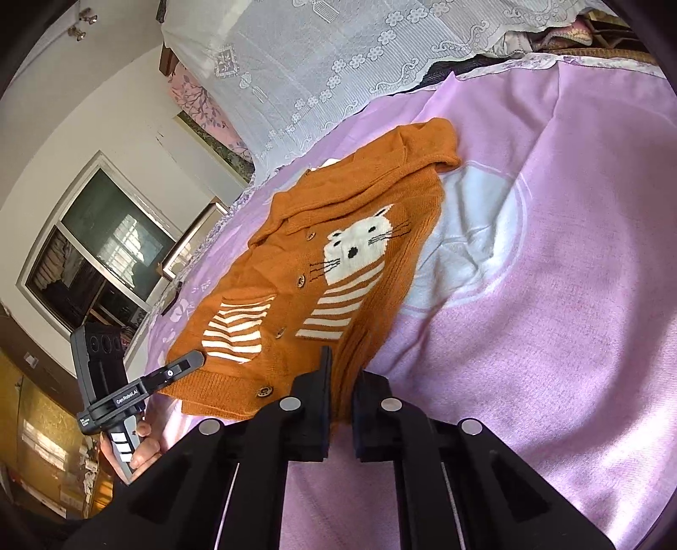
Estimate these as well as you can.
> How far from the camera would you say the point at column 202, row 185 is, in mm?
Close to 1532 millimeters.
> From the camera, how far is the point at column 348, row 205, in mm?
Around 269 millimeters.
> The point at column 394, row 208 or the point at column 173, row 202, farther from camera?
It's the point at column 173, row 202.
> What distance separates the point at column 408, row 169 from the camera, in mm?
Close to 226 millimeters.
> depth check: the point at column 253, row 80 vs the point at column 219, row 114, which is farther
Probably the point at column 219, row 114.
